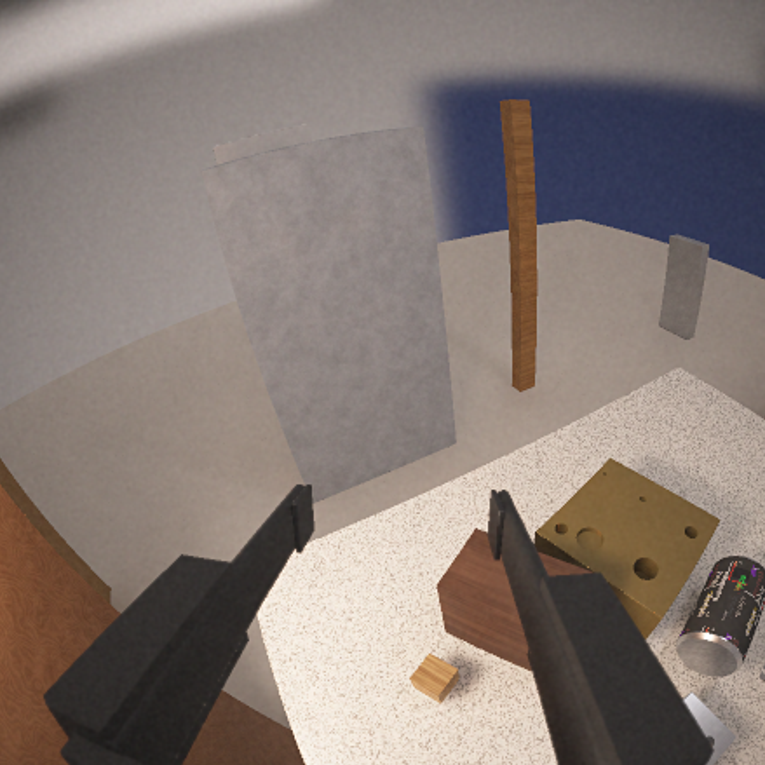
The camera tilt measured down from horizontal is 31°.
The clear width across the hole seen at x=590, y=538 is 2.9 cm.
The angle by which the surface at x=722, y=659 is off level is 90°.
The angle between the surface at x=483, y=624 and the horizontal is 90°.
